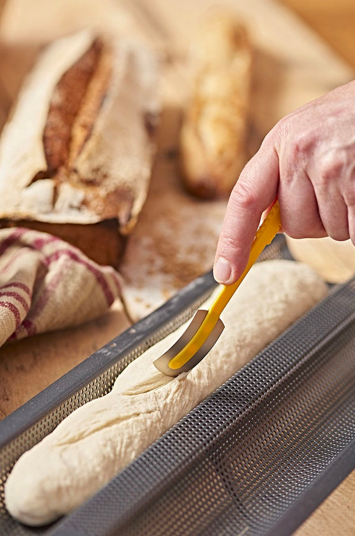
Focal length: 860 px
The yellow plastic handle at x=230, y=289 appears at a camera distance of 48.9 centimetres.
